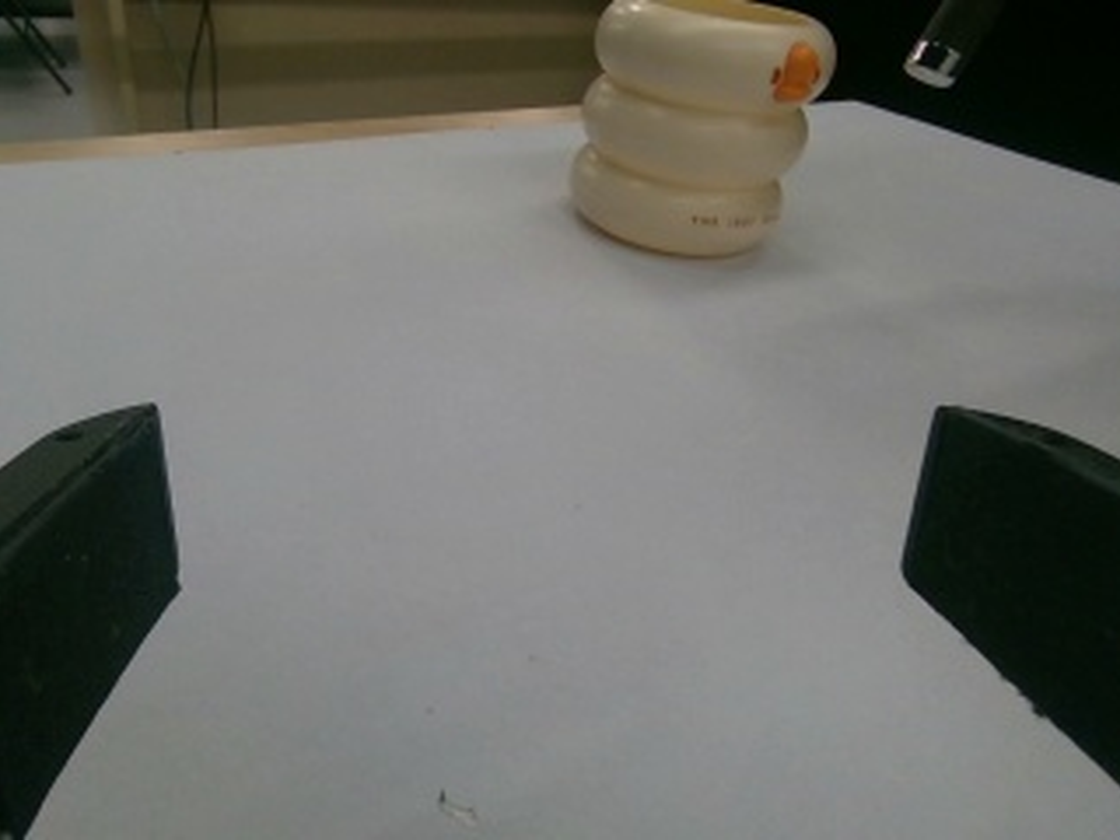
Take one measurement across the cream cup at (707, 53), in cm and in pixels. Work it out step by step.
Actual span ≈ 9.9 cm
Endpoints: (595, 43), (836, 65)
Apparent span = √((836 − 595)² + (65 − 43)²) = 242 px
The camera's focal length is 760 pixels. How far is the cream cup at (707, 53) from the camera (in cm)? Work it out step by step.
Distance from the camera = focal length × actual span / apparent span = 760 × 9.9 / 242 = 31.1 cm
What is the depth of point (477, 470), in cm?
21.2
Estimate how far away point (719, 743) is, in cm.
15.1
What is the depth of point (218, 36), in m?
1.380
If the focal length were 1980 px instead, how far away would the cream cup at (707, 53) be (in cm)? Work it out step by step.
Distance from the camera = focal length × actual span / apparent span = 1980 × 9.9 / 242 = 81.0 cm
